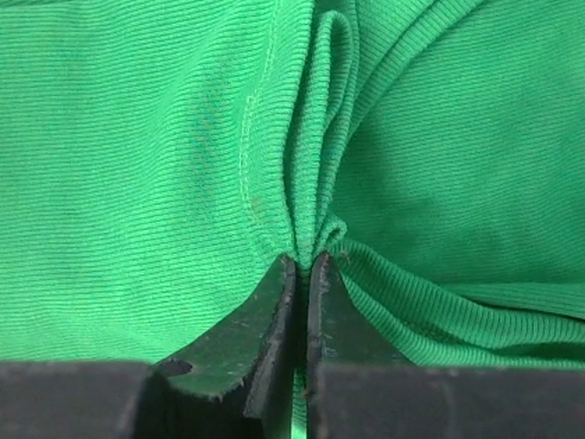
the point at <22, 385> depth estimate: 3 cm
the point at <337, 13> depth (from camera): 15 cm
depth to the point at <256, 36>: 16 cm
